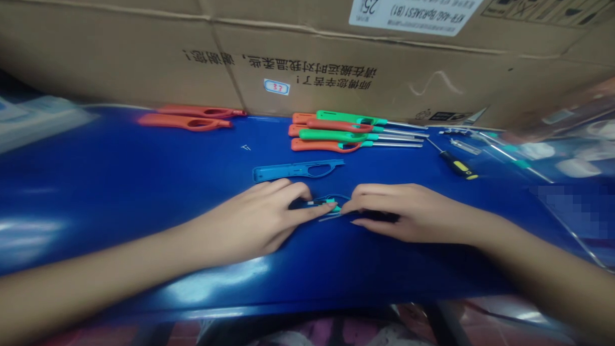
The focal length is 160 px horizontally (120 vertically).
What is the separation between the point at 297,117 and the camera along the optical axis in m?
0.33

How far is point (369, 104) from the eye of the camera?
32.4 cm

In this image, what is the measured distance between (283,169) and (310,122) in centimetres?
12.5

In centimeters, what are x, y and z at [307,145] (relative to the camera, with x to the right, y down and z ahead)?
(0.0, -6.5, 28.8)

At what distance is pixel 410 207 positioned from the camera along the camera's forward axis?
0.16 metres

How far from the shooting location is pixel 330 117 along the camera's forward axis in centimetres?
31.9

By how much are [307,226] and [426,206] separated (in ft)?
0.45

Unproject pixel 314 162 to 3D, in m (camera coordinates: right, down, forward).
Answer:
(0.013, -0.025, 0.276)

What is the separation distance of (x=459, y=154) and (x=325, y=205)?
1.627ft

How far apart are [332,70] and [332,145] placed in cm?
15.4

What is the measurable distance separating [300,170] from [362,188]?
109mm

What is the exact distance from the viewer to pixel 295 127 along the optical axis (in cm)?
31.1

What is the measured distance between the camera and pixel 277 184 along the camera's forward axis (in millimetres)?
197

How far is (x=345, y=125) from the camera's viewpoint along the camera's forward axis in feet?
0.98

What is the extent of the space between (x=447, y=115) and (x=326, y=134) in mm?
304

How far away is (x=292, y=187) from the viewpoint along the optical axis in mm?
185

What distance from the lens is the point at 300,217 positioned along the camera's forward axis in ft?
0.57

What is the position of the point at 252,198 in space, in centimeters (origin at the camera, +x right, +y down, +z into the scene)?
(-5.9, 3.7, 17.8)

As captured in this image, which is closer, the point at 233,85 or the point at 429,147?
the point at 233,85
